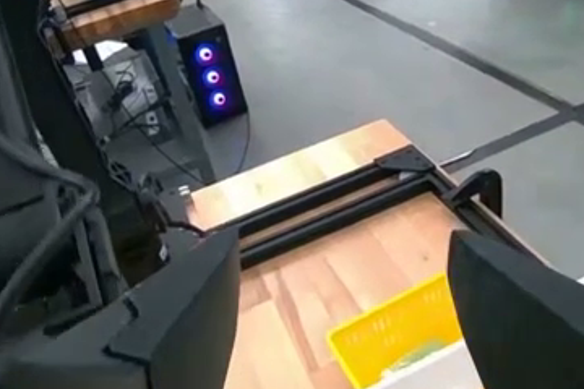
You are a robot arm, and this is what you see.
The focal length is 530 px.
Getting the TCP in line with the yellow tray at (412, 321) takes 9.2 cm to the right and 25.3 cm down.
The axial distance from the jaws to the yellow tray at (412, 321) is 30.9 cm.
